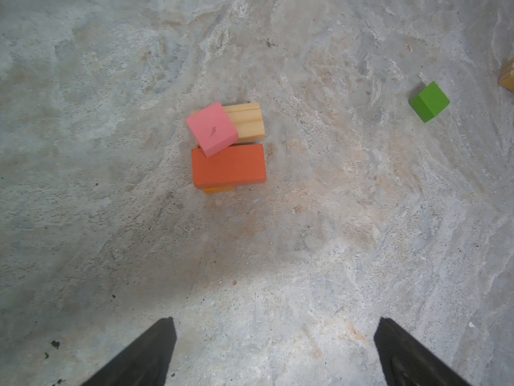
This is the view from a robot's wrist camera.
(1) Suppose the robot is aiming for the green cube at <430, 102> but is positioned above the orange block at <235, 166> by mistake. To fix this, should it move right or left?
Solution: right
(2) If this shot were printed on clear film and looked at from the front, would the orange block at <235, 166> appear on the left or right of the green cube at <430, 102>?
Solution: left
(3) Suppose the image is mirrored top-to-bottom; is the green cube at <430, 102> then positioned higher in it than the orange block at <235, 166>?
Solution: no
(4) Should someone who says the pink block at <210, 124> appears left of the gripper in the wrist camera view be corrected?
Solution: no
